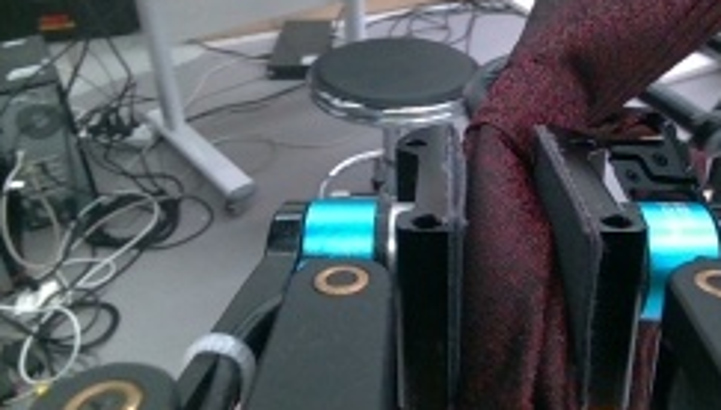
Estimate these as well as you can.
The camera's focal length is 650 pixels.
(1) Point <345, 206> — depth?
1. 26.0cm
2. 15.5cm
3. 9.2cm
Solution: 3. 9.2cm
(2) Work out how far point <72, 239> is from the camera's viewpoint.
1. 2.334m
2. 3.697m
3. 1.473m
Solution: 3. 1.473m
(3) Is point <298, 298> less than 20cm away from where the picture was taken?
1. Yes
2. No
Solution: 1. Yes
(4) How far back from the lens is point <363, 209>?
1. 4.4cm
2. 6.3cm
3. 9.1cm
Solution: 3. 9.1cm
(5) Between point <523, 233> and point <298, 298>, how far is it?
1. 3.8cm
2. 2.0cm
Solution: 1. 3.8cm
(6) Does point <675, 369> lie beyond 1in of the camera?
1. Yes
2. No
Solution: 1. Yes
